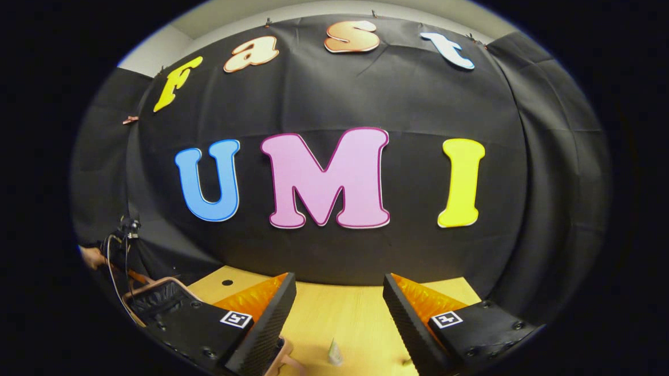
Measured from the camera, the point at (339, 307) is 19.3 inches away.
The camera is separated from the point at (421, 73) by 16.9 inches.
The depth of the point at (253, 88) is 18.9 inches.
The camera sees the point at (490, 226) at a depth of 18.0 inches.
The distance between the lens and the point at (423, 136) is 17.9 inches.
Looking through the camera, the point at (384, 198) is about 19.3 inches away.
